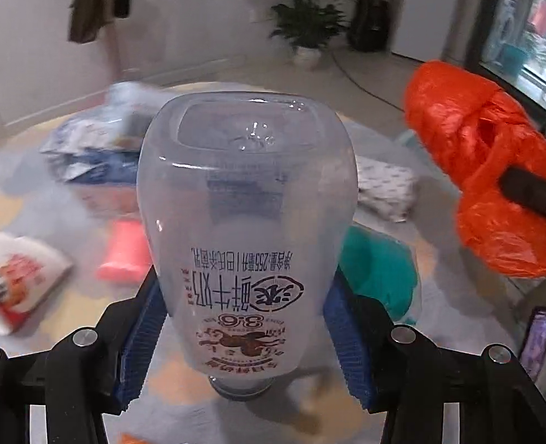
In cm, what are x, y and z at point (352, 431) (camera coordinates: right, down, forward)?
(5.5, 14.0, 19.3)

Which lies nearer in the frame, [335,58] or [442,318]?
[442,318]

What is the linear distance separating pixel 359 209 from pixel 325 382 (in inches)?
6.40

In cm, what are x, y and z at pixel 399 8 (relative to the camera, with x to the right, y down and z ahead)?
(104.7, -164.7, 218.6)

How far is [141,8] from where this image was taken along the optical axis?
139.6 centimetres

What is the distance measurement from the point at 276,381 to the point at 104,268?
14.4cm

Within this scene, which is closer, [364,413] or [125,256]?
[364,413]

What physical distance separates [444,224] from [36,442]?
0.393 meters

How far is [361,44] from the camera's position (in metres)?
2.385

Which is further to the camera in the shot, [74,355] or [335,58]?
[335,58]

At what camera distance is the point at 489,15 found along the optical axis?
218.5 centimetres

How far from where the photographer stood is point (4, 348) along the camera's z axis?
18.8 cm

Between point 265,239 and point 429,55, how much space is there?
9.866ft

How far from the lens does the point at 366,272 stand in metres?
0.139

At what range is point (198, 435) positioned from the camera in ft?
0.602

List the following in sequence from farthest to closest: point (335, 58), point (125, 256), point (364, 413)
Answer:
point (335, 58)
point (125, 256)
point (364, 413)

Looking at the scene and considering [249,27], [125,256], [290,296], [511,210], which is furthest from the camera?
[249,27]

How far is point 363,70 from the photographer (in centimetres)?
218.9

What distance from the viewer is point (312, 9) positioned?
1.760 metres

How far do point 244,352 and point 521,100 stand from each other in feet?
11.031

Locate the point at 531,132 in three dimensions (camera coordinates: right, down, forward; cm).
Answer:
(15.6, -4.7, 15.6)

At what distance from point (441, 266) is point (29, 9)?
1752mm

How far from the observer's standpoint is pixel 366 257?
5.53 inches
